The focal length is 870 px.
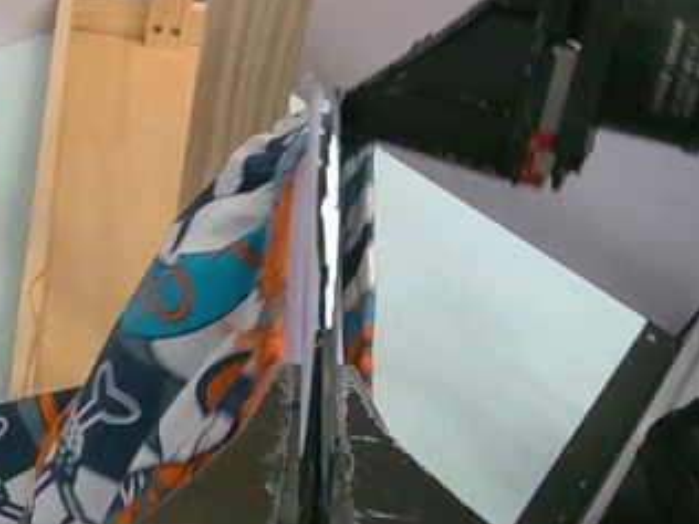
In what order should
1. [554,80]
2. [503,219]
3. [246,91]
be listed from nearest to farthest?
[554,80] → [246,91] → [503,219]

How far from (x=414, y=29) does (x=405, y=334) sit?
0.355 m

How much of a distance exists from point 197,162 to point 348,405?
363 millimetres

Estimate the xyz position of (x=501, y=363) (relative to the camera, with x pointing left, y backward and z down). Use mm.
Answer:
(-135, -777, 91)

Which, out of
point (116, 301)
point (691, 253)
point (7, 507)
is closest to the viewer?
point (7, 507)

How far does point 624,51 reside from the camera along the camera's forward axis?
0.962 ft

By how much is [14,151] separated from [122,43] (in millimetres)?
229

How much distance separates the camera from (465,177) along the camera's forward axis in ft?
3.146

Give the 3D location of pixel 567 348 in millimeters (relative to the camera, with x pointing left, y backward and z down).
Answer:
(-204, -816, 81)

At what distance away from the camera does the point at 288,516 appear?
0.279 ft

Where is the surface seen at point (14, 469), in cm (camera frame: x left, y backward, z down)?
(20.1, -50.9, 12.5)

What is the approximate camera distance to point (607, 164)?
0.879 m

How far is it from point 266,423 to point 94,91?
85.1cm

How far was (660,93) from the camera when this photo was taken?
29.5 cm

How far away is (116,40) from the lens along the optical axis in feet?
3.212

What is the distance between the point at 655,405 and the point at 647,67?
0.566 metres

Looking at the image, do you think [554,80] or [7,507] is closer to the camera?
[554,80]

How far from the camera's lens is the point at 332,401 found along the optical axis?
0.403ft

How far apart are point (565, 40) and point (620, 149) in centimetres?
59.8

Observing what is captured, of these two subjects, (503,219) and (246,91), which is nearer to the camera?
(246,91)

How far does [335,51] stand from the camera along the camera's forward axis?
39.65 inches

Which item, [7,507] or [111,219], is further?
[111,219]

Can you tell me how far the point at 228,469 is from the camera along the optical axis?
96mm
